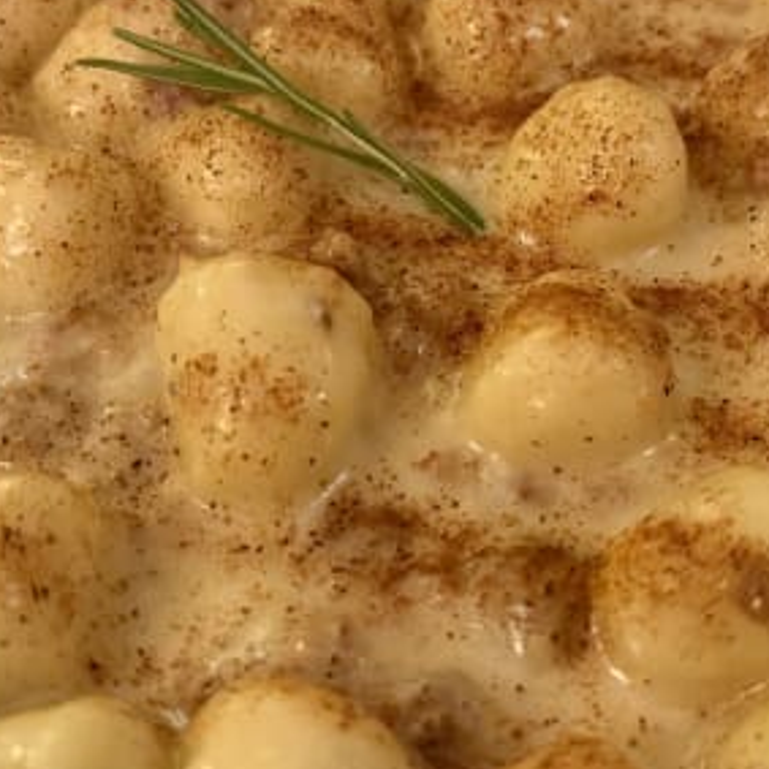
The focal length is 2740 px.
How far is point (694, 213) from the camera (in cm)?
28.4
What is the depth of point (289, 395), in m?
0.252
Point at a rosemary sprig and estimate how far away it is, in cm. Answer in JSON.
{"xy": [275, 85], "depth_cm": 27.9}
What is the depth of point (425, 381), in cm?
26.5
